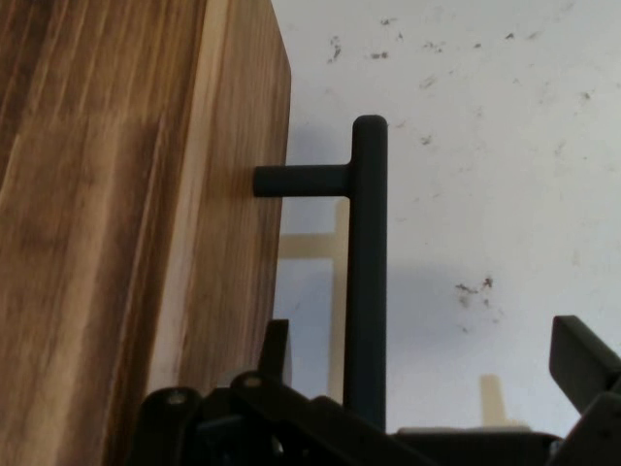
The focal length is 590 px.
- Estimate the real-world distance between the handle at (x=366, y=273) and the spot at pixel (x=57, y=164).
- 0.114 m
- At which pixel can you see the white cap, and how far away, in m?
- I don't see any white cap in this image.
